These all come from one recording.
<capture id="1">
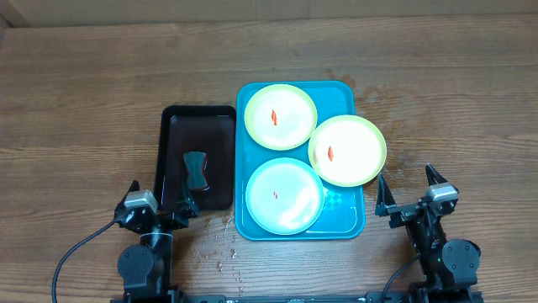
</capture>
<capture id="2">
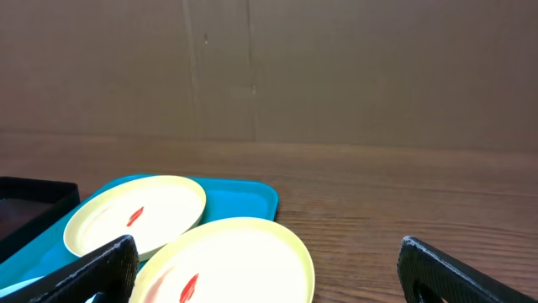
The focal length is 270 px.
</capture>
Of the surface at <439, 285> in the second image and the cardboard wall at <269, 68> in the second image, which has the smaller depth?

The surface at <439, 285> in the second image.

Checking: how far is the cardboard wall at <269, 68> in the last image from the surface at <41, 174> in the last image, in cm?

Approximately 51.9 cm.

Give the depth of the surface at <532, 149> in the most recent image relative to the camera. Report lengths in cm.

Approximately 52.8 cm.

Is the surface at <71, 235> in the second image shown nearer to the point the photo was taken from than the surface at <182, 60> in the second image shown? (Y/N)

Y.

